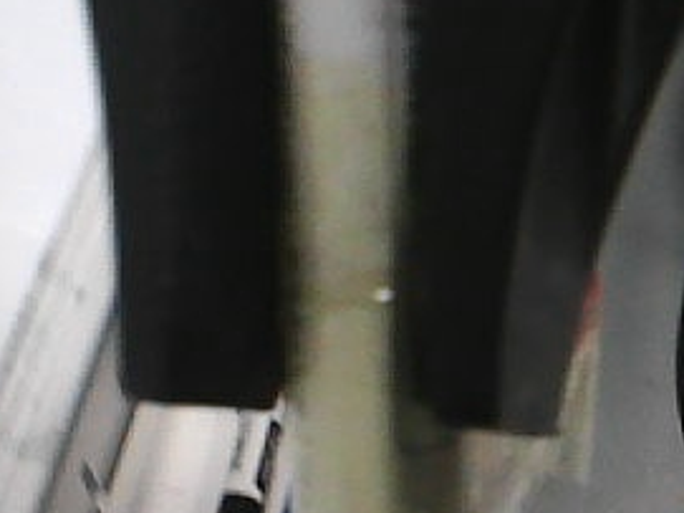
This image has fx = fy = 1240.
Question: Distance from camera to the point at column 54, row 415: does it exceed 35 cm? Write 1 for yes and 0 for no.
Answer: 0

Question: Distance from camera to the point at column 177, row 504: does it exceed 20 cm? Write 1 for yes and 0 for no.
Answer: 1

Question: Distance from camera to the point at column 437, row 195: does it exceed 4 cm? Write 1 for yes and 0 for no.
Answer: 1

Question: Distance from camera to the point at column 432, row 200: does it exceed 20 cm? Write 1 for yes and 0 for no.
Answer: 0

Question: Distance from camera to the point at column 329, row 170: does it exceed 5 cm? Write 1 for yes and 0 for no.
Answer: 1

